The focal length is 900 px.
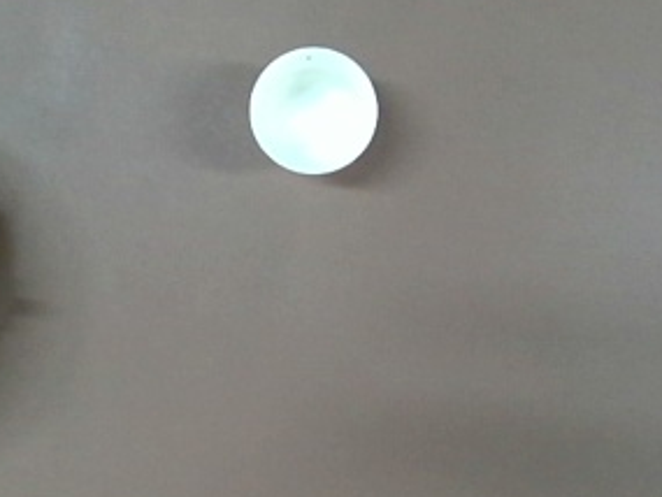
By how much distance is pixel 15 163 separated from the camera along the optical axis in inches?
24.78

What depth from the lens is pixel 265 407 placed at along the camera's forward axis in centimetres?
64.3

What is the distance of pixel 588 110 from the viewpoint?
640 millimetres

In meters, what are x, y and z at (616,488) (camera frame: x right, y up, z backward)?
(0.207, -0.175, -0.654)

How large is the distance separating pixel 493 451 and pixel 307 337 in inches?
6.21

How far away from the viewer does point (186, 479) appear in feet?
2.114

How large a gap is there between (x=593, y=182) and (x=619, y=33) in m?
0.105

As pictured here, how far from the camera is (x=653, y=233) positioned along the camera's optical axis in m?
0.646

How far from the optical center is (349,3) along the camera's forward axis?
2.071 feet

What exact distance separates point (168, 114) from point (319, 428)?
0.810 feet

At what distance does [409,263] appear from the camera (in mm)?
642

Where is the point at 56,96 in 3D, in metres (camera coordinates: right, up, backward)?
(-0.192, 0.106, -0.628)

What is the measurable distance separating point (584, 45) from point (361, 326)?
25.1 centimetres

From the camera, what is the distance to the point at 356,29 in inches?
24.89

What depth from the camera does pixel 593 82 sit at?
2.096 feet

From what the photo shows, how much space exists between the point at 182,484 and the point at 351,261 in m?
0.203

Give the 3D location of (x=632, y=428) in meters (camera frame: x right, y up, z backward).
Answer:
(0.218, -0.131, -0.652)

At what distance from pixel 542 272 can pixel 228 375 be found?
0.771 feet
